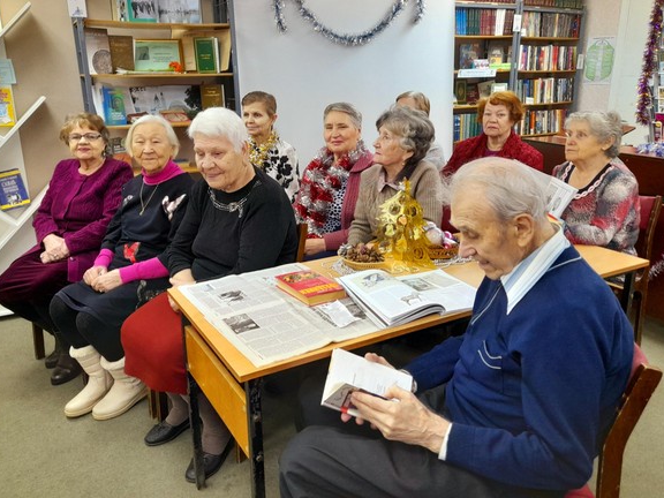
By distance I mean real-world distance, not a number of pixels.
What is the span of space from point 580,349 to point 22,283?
252 cm

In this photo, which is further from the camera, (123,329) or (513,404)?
(123,329)

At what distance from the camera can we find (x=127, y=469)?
2008 mm

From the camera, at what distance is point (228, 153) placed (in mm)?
1969

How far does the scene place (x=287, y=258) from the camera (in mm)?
2127

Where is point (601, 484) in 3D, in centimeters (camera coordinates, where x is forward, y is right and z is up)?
(116, 60, -52)

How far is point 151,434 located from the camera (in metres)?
2.18

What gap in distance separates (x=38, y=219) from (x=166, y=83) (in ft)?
4.89

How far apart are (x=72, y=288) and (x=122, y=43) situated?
6.55 feet

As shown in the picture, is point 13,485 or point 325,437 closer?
point 325,437

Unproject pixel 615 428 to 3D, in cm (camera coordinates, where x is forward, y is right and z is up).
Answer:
(107, 58, -37)

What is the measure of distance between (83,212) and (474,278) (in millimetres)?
2090

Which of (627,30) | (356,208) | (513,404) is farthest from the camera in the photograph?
(627,30)

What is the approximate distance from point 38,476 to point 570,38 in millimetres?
6076

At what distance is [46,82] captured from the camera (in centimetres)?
340

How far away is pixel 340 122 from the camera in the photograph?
2.80 metres

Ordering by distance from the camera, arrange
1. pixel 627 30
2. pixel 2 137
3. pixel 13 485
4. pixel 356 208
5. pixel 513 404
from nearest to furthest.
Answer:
1. pixel 513 404
2. pixel 13 485
3. pixel 356 208
4. pixel 2 137
5. pixel 627 30

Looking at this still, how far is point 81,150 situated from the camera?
2.75 meters

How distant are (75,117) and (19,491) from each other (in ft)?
5.93

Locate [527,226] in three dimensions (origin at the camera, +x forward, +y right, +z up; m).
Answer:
(1.12, 0.42, 0.05)

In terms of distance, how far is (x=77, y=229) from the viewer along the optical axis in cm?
283

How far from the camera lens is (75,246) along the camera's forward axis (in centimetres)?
269

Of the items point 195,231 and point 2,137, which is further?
point 2,137
